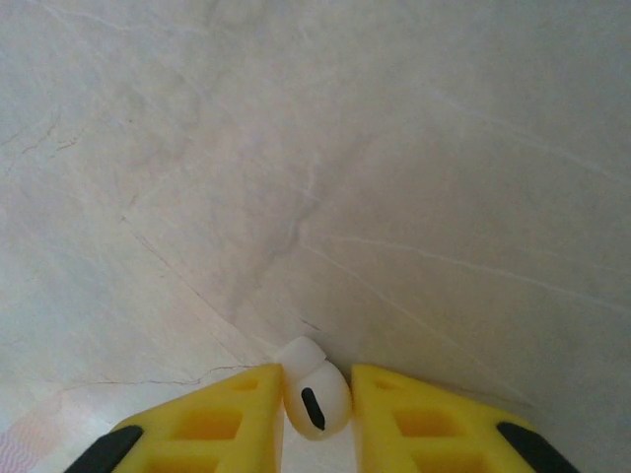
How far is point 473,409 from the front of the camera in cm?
6.7

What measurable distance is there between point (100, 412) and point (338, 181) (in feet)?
0.603

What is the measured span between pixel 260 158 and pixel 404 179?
29 mm

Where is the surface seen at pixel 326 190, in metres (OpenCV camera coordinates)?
(0.003, -0.009, 0.074)

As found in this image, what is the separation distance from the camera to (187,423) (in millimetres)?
68

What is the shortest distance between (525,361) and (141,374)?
0.433 ft

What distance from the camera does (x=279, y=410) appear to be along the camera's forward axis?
0.263ft

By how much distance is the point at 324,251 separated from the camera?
80mm

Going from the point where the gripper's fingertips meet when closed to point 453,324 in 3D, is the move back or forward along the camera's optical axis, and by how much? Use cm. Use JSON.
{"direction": "back", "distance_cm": 1.9}

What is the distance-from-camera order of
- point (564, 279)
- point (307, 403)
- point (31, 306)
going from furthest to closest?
point (31, 306) → point (307, 403) → point (564, 279)

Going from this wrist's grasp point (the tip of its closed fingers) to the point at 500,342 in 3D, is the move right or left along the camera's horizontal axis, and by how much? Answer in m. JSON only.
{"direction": "right", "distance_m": 0.033}

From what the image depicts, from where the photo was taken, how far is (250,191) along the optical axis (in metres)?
0.082

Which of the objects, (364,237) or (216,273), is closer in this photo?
(364,237)

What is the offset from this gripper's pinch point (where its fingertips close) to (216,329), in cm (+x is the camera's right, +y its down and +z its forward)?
(-2.8, -0.9, 1.7)

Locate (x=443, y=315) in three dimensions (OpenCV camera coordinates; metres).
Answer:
(0.025, 0.015, 0.073)

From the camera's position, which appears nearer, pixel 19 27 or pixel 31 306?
pixel 19 27

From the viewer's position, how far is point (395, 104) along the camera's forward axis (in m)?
0.061

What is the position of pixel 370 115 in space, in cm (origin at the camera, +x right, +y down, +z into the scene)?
(1.0, -2.0, 6.3)

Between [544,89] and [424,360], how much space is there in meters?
0.054

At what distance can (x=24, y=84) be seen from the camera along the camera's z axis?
0.103 meters

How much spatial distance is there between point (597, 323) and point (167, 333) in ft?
0.370

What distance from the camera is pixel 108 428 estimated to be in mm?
190

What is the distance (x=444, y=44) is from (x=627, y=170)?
3.0 centimetres

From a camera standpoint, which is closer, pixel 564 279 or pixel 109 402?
pixel 564 279

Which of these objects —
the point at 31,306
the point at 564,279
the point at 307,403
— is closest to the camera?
the point at 564,279

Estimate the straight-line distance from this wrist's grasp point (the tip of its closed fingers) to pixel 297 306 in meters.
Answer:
0.020

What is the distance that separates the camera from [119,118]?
3.59 inches
